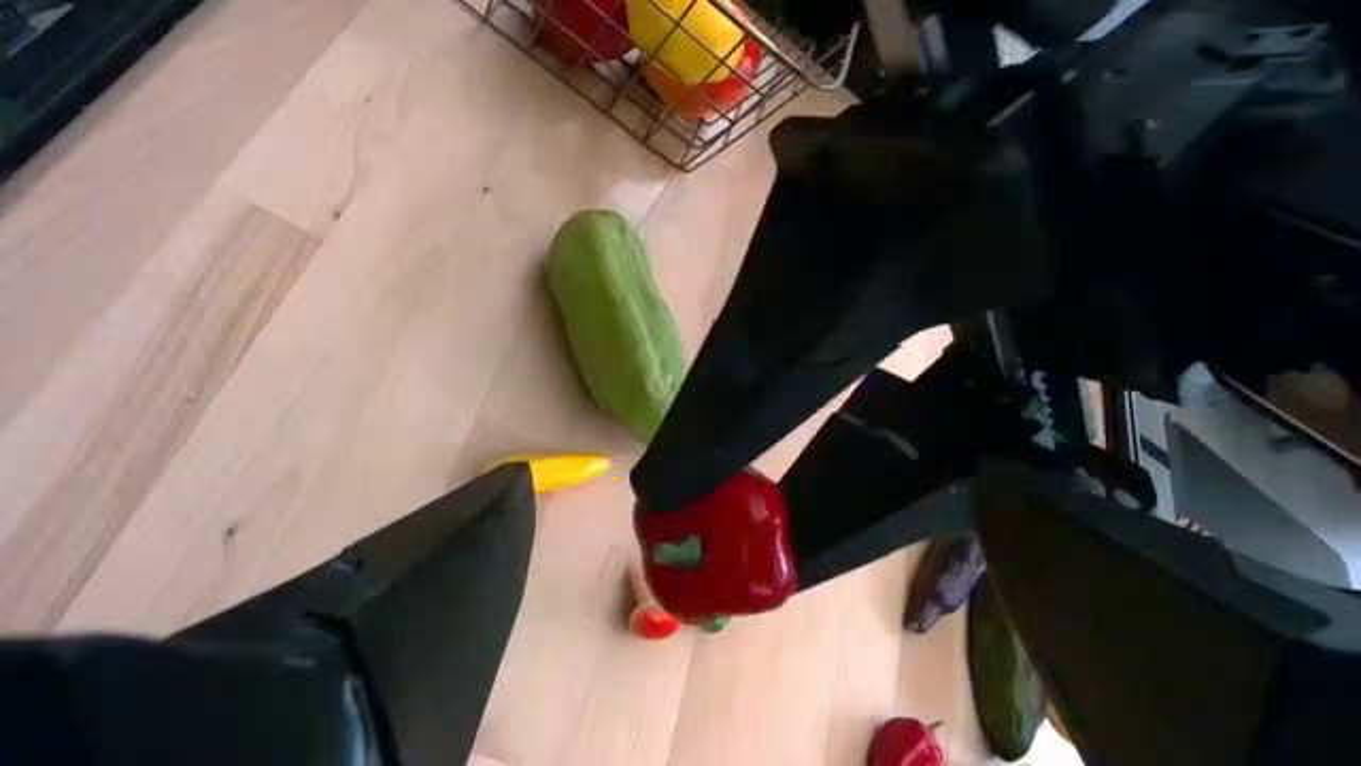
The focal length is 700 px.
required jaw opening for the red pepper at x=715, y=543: 2.6 centimetres
